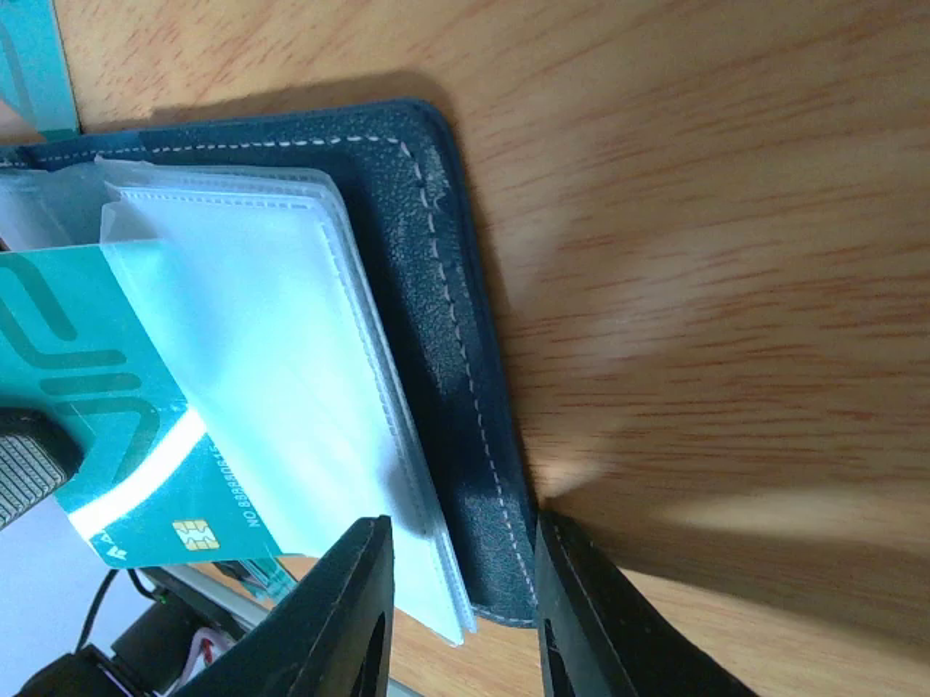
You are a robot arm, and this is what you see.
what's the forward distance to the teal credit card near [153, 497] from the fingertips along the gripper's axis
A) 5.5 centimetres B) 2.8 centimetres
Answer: B
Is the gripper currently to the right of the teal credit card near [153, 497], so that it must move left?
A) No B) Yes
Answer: B
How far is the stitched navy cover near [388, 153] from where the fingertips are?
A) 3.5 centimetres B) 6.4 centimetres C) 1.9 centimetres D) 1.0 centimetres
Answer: B
